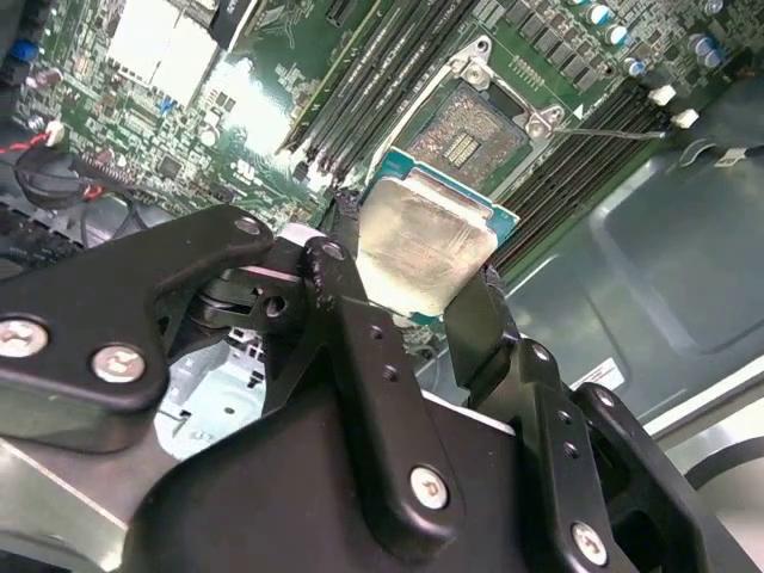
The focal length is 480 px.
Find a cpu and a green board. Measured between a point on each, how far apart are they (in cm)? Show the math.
Cpu: at (424, 245), depth ~ 14.3 cm
Green board: at (257, 100), depth ~ 25.9 cm
Offset across the image ~ 12.0 cm
Depth offset = 25.9 - 14.3 = 11.6 cm
Total distance = sqrt(offset across the image**2 + depth offset**2) = sqrt(12.0**2 + 11.6**2) = 16.7 cm
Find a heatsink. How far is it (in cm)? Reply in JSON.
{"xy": [156, 49], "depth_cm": 23.8}
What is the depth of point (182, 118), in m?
0.265
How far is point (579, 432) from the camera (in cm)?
9.1
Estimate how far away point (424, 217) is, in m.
0.140
